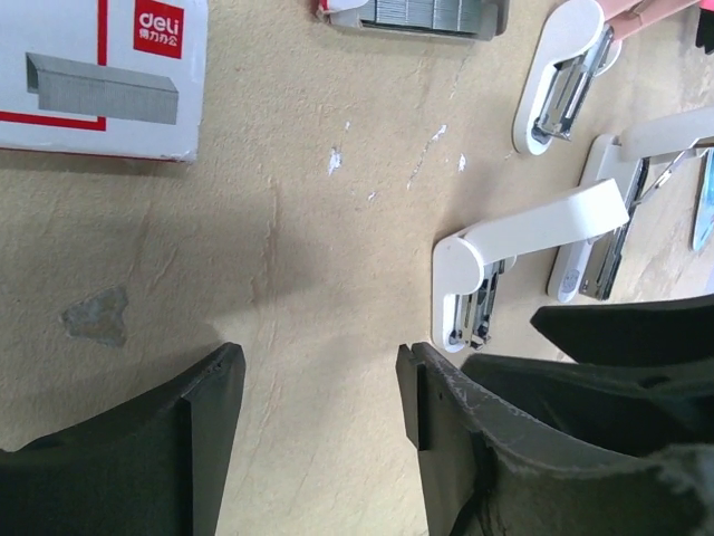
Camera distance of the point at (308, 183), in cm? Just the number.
15.6
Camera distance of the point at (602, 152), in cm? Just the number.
27.9
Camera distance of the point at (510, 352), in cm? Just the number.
29.9
